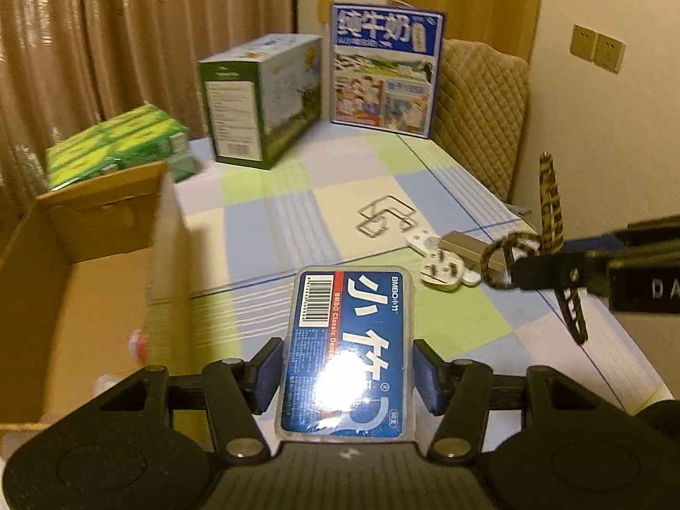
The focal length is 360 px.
- Tell me if the cardboard box at column 262, row 89 is up or down from the blue printed label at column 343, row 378 in this photo.
- Up
- Given a maximum jaw aperture of 30 mm, is the blue printed label too wide to be grasped between the jaws? (Y/N)
- Y
- i need to know: does the blue printed label go farther from the camera or closer to the camera when it's moved to the cardboard box at column 262, row 89?
- Farther
